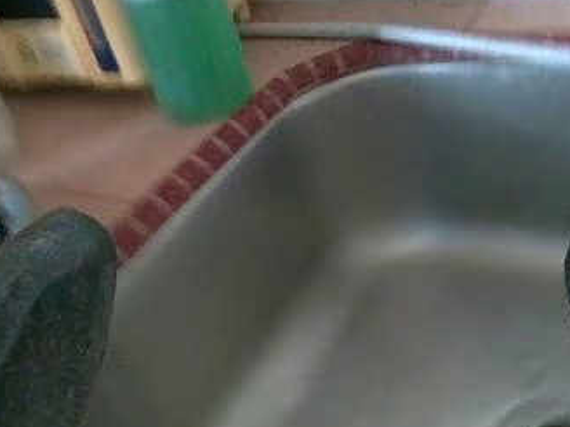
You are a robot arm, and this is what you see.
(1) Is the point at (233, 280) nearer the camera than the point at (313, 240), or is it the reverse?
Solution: The point at (233, 280).
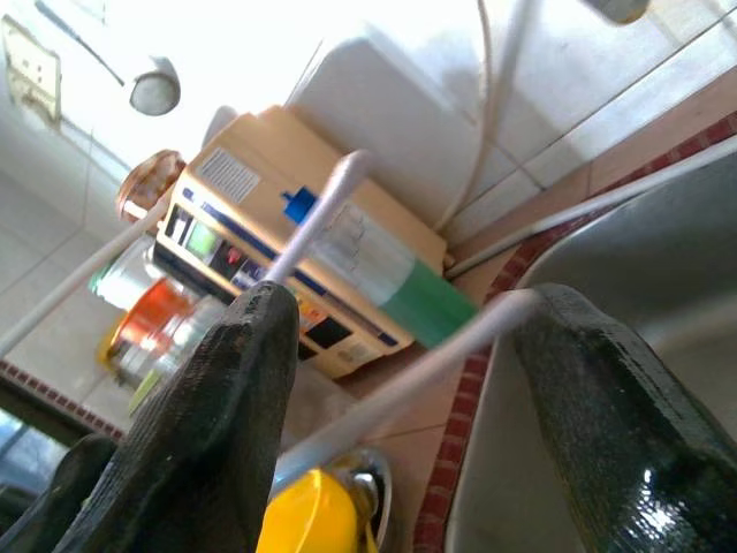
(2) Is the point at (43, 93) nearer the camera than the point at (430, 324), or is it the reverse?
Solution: The point at (430, 324).
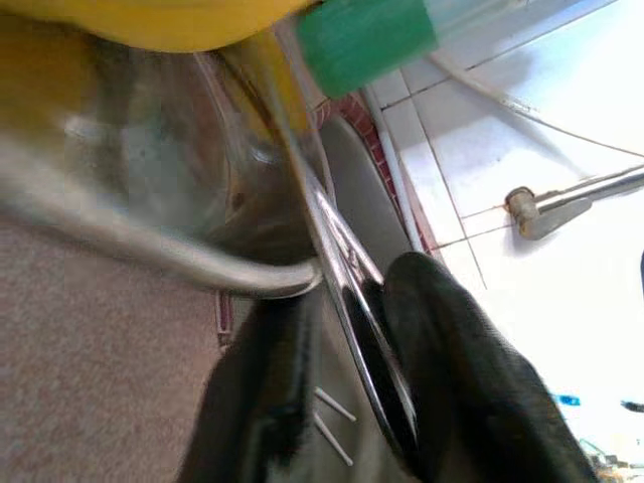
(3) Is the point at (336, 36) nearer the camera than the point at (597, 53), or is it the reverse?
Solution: The point at (336, 36).
